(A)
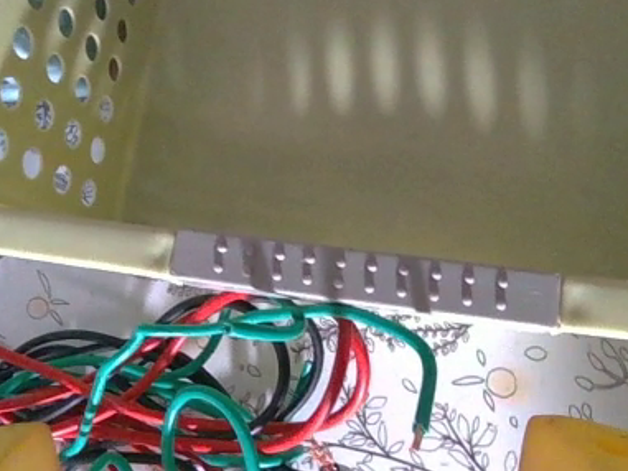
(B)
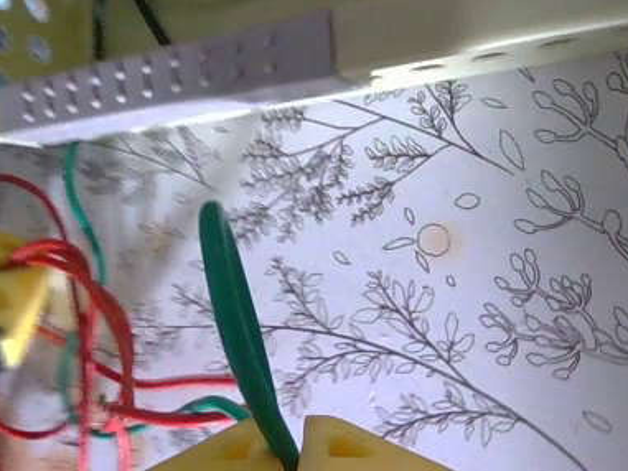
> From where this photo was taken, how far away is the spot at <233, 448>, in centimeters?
8.1 cm.
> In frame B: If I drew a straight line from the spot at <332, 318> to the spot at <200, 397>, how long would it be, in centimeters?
5.7 cm.
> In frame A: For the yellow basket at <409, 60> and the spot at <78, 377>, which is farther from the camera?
The yellow basket at <409, 60>.
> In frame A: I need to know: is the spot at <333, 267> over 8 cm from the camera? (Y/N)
Y.
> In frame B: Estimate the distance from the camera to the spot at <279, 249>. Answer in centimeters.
19.8 cm.
